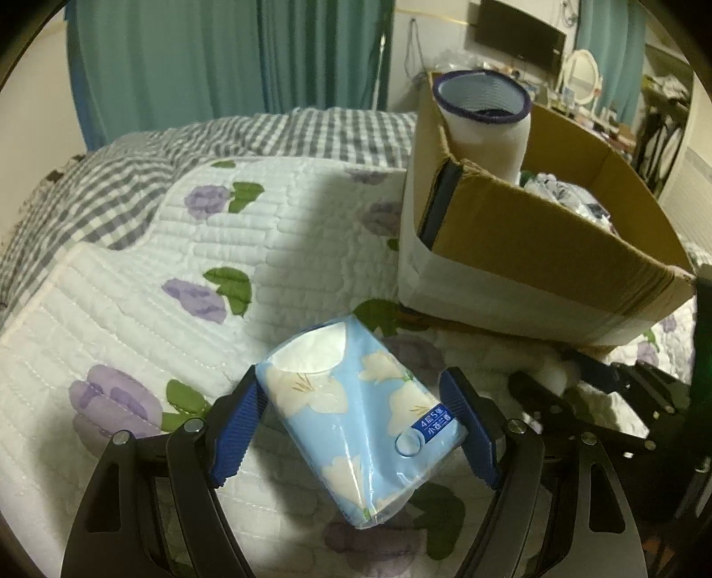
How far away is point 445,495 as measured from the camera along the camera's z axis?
4.33 inches

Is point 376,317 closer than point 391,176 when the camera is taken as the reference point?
Yes

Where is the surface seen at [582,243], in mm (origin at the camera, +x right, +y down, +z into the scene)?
(92, -22, 80)

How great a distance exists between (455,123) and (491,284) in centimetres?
7.5

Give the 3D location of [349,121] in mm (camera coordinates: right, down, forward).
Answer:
(-5, -262, 345)

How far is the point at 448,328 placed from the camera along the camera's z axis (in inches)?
6.60

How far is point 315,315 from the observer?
176 millimetres

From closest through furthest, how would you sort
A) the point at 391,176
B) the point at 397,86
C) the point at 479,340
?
the point at 479,340, the point at 391,176, the point at 397,86

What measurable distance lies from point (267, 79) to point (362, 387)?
2.209 m

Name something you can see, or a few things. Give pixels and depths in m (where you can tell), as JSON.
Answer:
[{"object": "grey checked blanket", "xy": [111, 178]}, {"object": "light-blue tissue pack", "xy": [356, 418], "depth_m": 0.088}, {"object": "plastic-wrapped pack", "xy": [565, 195], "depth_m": 0.130}, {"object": "box", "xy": [534, 267], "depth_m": 0.098}]

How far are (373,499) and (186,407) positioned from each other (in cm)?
8.6

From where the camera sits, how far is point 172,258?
0.177m

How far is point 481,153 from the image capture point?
0.351 ft

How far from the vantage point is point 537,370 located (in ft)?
0.497

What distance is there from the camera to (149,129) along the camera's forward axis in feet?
2.187

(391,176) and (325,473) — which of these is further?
(391,176)

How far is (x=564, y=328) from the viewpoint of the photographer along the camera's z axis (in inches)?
5.05

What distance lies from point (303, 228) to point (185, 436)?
17.4cm
